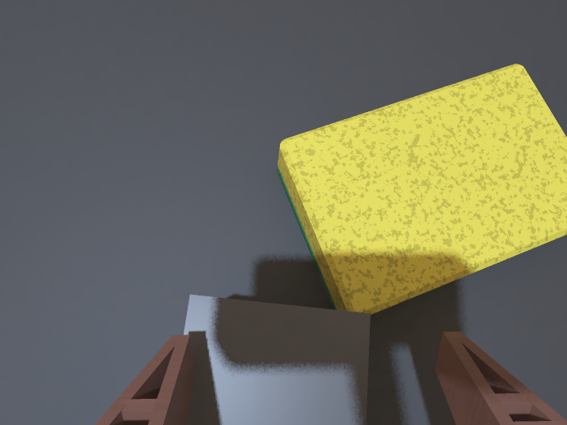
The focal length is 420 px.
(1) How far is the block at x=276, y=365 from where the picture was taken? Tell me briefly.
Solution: About 4.3 inches.
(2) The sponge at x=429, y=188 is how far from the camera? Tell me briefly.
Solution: Roughly 6.0 inches from the viewpoint.
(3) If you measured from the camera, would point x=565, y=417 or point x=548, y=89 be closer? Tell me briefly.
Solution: Looks like point x=565, y=417.
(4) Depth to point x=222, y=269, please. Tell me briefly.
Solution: Roughly 6.5 inches from the viewpoint.
